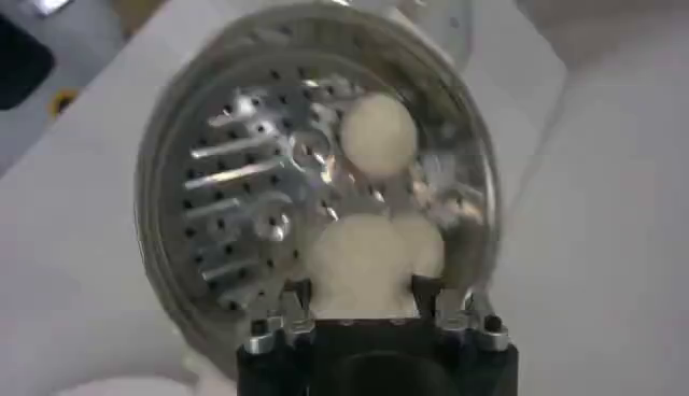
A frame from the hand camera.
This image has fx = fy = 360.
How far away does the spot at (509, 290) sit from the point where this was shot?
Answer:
It's roughly 0.540m from the lens.
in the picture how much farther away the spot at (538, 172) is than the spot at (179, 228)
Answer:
The spot at (538, 172) sits 0.364m further back.
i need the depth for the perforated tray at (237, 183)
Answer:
The perforated tray at (237, 183) sits about 0.301m away.
